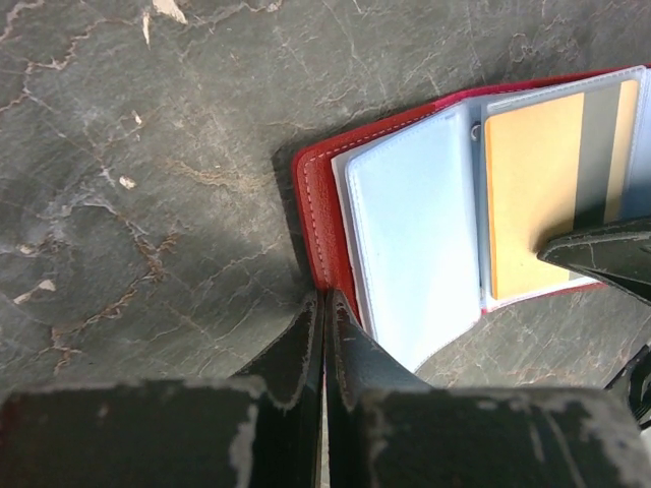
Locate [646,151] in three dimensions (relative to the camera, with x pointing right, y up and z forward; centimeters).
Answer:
(12.1, 3.5, 16.2)

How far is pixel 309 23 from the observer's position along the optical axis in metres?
0.121

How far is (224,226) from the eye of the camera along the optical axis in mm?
127

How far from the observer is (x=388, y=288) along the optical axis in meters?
0.153

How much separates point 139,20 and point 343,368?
0.089 m

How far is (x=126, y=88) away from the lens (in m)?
0.103

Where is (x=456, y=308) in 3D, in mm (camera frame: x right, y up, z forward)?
(53, -26, 179)

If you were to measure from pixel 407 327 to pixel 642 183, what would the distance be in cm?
10.9

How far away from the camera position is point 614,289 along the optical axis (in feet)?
0.939

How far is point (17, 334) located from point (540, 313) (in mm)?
237

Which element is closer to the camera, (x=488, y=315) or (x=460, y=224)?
(x=460, y=224)

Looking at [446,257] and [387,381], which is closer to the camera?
[387,381]

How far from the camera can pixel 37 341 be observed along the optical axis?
0.110m

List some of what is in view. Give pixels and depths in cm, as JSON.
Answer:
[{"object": "pale blue card", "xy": [416, 234], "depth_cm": 15.5}, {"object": "orange card", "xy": [533, 194], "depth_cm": 16.6}]

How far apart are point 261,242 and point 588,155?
0.123 metres

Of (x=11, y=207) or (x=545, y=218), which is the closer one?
(x=11, y=207)

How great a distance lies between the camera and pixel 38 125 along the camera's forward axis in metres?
0.096

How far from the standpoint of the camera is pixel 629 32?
20.5 centimetres
